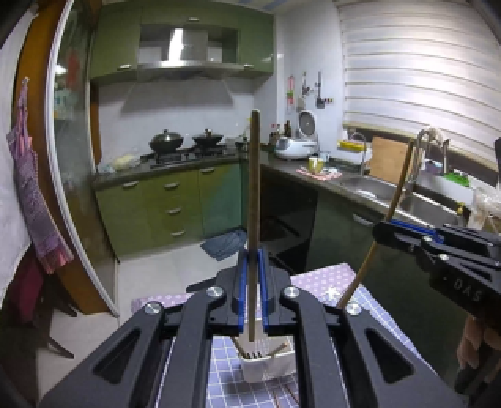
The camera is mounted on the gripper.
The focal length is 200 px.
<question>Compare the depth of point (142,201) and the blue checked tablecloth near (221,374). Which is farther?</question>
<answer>Point (142,201).</answer>
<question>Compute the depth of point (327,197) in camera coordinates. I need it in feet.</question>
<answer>3.2 feet.</answer>
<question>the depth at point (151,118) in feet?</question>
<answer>5.4 feet.</answer>
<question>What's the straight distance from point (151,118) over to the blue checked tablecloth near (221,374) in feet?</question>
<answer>6.7 feet.</answer>
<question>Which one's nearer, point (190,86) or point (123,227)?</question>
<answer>Point (123,227).</answer>
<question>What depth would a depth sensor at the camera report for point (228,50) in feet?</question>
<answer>5.2 feet.</answer>
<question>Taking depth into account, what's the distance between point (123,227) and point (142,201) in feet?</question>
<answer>1.0 feet.</answer>
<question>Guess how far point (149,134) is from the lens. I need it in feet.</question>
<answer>5.6 feet.</answer>
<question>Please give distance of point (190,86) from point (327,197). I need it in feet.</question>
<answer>5.7 feet.</answer>
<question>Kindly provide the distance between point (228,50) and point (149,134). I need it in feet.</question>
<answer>3.9 feet.</answer>
